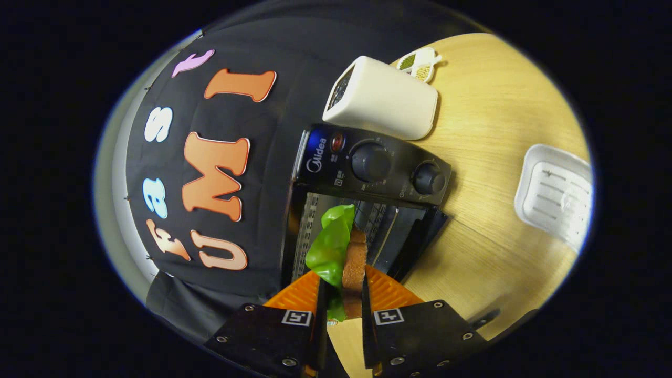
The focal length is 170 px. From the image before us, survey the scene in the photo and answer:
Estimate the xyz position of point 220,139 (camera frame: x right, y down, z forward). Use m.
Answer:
(-0.415, -0.221, 0.452)

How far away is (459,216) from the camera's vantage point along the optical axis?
194 millimetres

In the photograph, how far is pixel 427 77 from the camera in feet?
0.618

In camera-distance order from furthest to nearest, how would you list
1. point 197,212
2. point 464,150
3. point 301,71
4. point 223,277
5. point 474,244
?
point 223,277 → point 197,212 → point 301,71 → point 464,150 → point 474,244

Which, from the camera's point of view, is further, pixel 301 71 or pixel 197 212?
pixel 197 212

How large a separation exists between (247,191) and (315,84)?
0.496 meters

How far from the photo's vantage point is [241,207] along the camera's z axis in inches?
22.10

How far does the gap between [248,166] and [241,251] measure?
44.1 cm

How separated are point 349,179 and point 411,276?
9.23 inches

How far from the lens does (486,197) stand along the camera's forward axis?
0.518ft

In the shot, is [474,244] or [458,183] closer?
[474,244]

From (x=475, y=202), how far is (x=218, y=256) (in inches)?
37.45

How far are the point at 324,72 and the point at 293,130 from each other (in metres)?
0.283

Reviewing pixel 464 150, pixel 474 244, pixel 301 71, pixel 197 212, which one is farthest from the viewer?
pixel 197 212

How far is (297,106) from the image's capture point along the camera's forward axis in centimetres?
49.0

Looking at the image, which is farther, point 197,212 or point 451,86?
point 197,212

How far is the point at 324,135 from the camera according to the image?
0.113m

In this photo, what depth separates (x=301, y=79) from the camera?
45.2cm

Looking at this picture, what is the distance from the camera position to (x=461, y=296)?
146 millimetres

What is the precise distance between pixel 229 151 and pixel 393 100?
1.760 ft

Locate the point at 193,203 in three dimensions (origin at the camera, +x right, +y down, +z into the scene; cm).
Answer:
(-58.6, 3.4, 49.3)

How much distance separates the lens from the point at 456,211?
198mm

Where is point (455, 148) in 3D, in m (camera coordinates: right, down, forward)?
(0.174, -0.083, 0.210)
